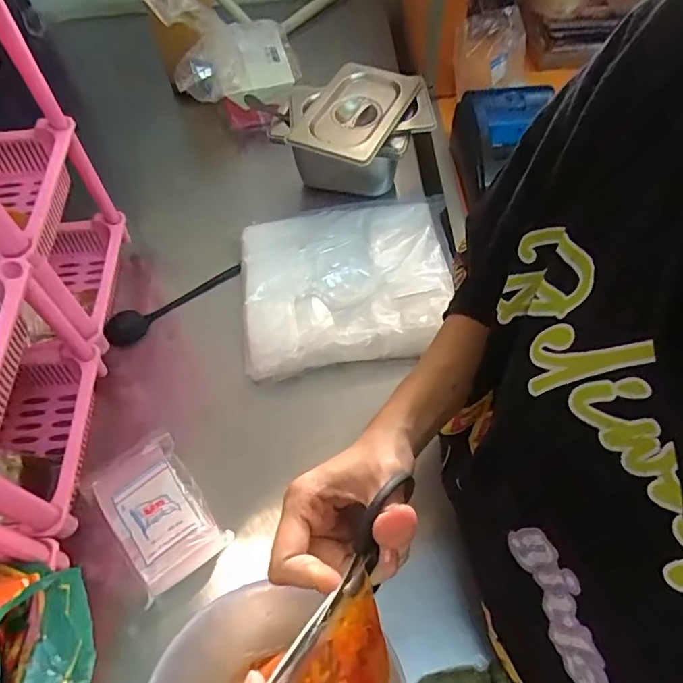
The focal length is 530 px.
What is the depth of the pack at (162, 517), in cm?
51.0
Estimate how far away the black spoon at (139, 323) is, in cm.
65.9
